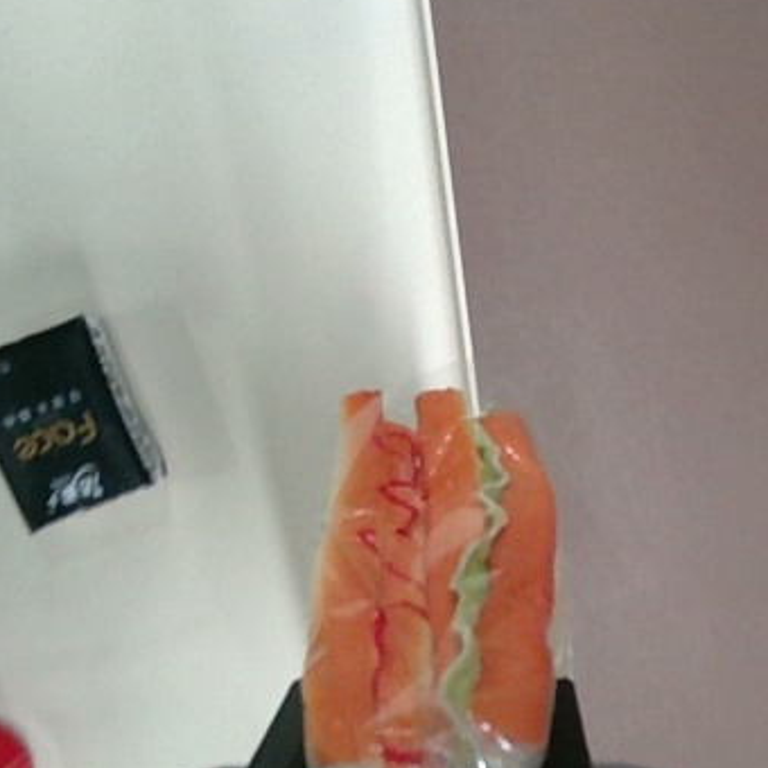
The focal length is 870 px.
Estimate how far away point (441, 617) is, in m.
0.157
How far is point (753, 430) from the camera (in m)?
0.390
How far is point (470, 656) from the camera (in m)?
0.150
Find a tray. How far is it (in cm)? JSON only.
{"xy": [159, 123], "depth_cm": 35.9}
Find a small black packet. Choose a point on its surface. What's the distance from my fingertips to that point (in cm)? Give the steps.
Where the fingertips would meet: at (438, 718), depth: about 15.5 cm
Small black packet: at (68, 439), depth: about 33.6 cm
Ahead = object depth - fingertip depth = 33.6 - 15.5 = 18.1 cm
Right of the fingertips: about -15.5 cm
Down from the fingertips: about -4.5 cm
Total distance = sqrt(ahead^2 + right^2 + down^2) = sqrt(18.1^2 + (-15.5)^2 + (-4.5)^2) = 24.3 cm
